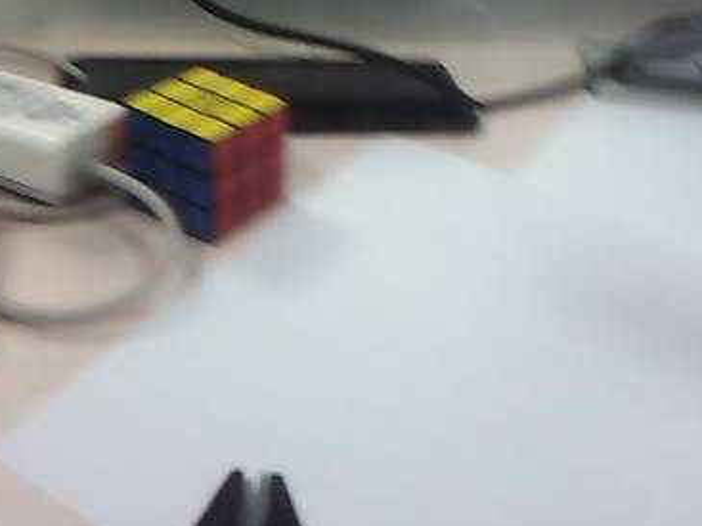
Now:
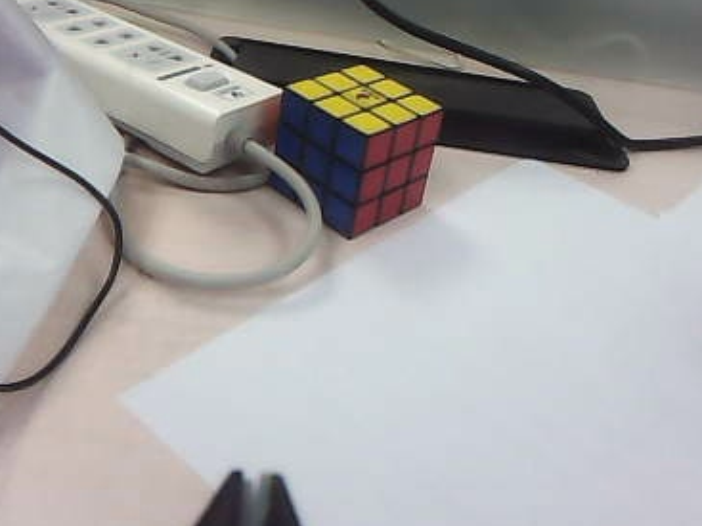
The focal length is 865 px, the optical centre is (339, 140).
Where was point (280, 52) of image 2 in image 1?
[129, 64]
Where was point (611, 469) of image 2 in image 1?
[478, 421]
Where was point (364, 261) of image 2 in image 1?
[230, 265]
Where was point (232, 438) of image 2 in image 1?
[107, 467]
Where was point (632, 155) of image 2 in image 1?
[483, 116]
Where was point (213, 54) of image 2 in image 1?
[55, 78]
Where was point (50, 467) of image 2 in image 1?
out of view
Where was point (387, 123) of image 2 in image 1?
[231, 125]
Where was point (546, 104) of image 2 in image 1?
[393, 79]
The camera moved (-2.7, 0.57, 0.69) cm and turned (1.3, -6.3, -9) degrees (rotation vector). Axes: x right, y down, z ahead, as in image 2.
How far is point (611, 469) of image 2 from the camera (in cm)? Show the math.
In image 1: (478, 421)
Lens distortion: small
Corrected for the turn = (478, 421) rotated by (-1.3, 6.3, 9) degrees = (530, 476)
Shift in x = 530 - 611 = -81 px
Pixels from centre = 530 - 339 = 191 px
Depth = (focal length * move right - pixels from centre * move ahead) / shift = (865 * (-2.7) - 191 * 0.69) / (-81) = (-2335.5 - 131.79) / (-81) = -2467.29 / (-81) = 30.5 cm
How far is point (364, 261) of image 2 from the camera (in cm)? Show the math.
In image 1: (230, 265)
Lens distortion: small
Corrected for the turn = (230, 265) rotated by (-1.3, 6.3, 9) degrees = (306, 273)
Shift in x = 306 - 364 = -58 px
Pixels from centre = 306 - 339 = -33 px
Depth = (focal length * move right - pixels from centre * move ahead) / shift = (865 * (-2.7) - (-33) * 0.69) / (-58) = (-2335.5 - (-22.77)) / (-58) = -2312.73 / (-58) = 39.9 cm
